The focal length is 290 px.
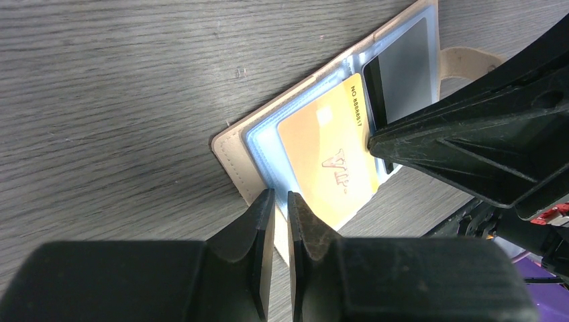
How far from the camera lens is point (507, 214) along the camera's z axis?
14.87 inches

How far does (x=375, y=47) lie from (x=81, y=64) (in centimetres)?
13.4

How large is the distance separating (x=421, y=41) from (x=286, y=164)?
114 mm

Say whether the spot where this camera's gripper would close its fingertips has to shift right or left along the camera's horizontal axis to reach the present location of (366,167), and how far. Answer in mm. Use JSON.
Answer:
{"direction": "right", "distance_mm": 55}

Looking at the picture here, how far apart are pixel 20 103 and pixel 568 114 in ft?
0.67

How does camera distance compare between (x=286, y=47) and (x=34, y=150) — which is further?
(x=286, y=47)

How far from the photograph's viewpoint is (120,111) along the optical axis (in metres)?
0.10

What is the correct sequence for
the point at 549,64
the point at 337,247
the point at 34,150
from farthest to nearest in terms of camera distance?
the point at 549,64 > the point at 34,150 > the point at 337,247

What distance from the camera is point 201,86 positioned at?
114mm

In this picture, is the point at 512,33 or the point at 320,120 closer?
the point at 320,120

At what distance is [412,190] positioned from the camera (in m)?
0.25

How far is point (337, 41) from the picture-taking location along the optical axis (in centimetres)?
14.5

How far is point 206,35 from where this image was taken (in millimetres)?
109

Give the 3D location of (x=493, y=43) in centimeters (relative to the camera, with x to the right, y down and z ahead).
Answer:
(17.3, -9.8, 23.8)

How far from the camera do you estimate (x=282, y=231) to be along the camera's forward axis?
0.549 feet

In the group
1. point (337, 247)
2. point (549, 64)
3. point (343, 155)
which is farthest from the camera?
point (343, 155)

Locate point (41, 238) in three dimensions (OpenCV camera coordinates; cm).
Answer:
(-8.6, 2.7, 10.1)

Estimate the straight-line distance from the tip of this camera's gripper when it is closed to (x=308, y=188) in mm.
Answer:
21

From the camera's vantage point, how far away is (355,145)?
17.0 centimetres

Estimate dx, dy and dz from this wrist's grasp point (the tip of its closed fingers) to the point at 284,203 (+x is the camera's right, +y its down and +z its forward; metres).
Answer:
(0.003, 0.004, 0.008)

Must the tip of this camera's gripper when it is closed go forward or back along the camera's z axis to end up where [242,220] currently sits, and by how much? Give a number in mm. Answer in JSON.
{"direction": "back", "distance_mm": 48}

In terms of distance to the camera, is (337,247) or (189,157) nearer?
(337,247)

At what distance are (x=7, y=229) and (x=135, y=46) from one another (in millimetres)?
74

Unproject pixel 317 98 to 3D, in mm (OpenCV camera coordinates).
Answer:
(16, -31, 144)

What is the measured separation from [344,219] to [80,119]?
0.498 ft

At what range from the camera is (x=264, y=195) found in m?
0.13

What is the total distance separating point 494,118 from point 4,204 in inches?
7.44
